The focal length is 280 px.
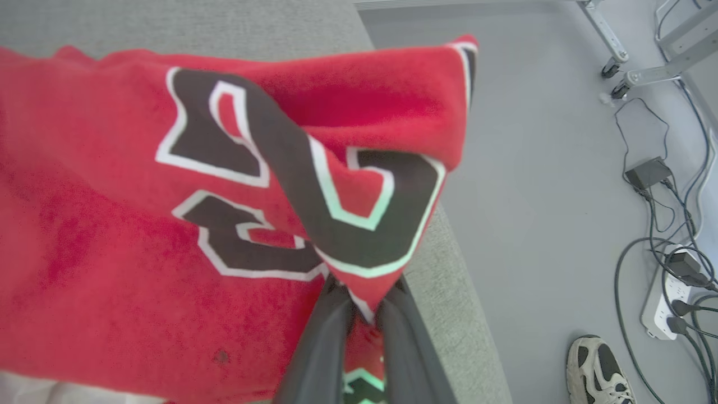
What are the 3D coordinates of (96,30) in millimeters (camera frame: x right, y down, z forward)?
(-182, -120, 183)

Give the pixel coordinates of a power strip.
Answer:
(656,314)

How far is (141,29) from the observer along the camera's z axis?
0.193m

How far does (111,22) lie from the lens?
189 mm

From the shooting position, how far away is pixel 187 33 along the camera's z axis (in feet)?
0.657

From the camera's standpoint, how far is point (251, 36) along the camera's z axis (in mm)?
210

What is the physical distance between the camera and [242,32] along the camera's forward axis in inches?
8.33

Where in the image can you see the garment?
(113, 235)

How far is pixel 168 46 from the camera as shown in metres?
0.191

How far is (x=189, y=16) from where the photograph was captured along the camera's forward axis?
0.208 meters

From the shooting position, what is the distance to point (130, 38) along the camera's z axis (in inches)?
7.37
